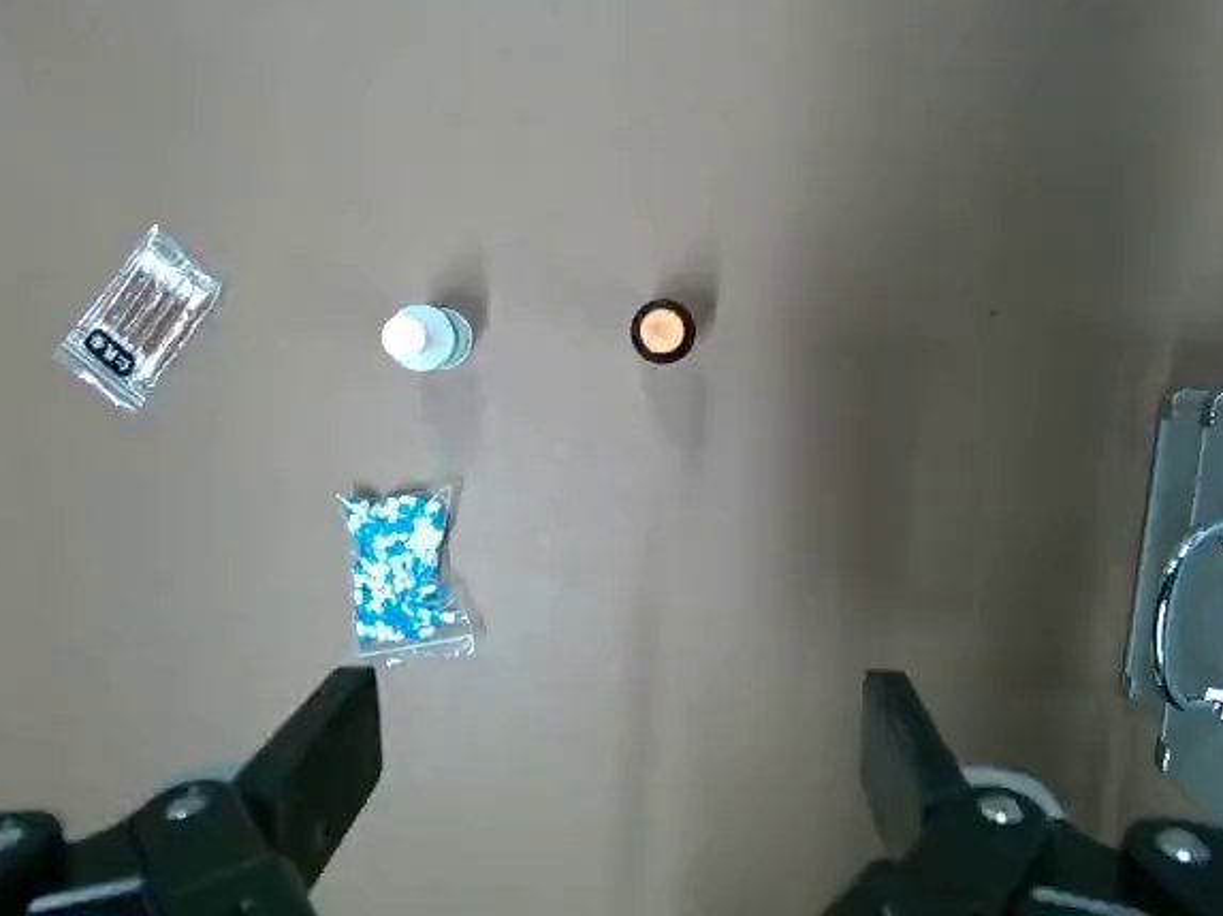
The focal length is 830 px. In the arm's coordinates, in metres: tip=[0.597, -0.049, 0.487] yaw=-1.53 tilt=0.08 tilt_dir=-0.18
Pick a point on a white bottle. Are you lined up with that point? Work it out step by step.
White bottle: at (425, 338)
Going straight down, the gripper lands at: (659, 447)
Error right in the picture ≈ -0.154 m
Error up in the picture ≈ 0.080 m
Picture right, in the arm's axes = (cos(yaw), sin(yaw)) = (cos(-1.53), sin(-1.53)) = (0.041, -0.999)
Picture up, in the arm's axes = (-sin(yaw), cos(yaw)) = (0.999, 0.041)
Move = error right × picture right + error up × picture up = -0.154 × (0.041, -0.999) + 0.080 × (0.999, 0.041) = (0.074, 0.157) m
Goal = tip + move = (0.597, -0.049) + (0.074, 0.157) = (0.671, 0.108) m
Length of the move = √(0.074² + 0.157²) = 0.174 m
Lined up (within 0.02 m)? 0.174 ≥ 0.02, so no
